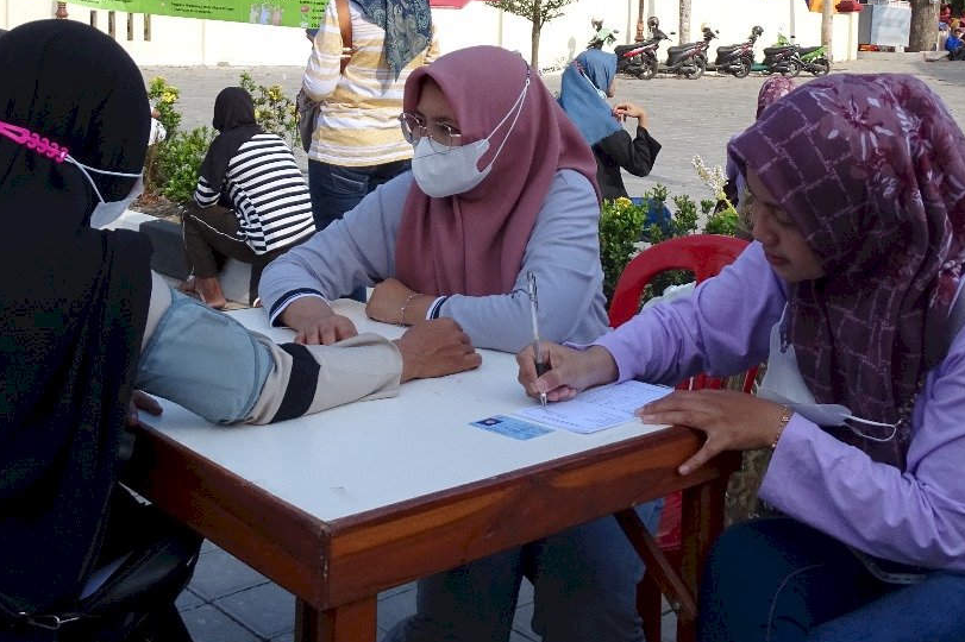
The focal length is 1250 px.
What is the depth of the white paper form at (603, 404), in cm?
191.3
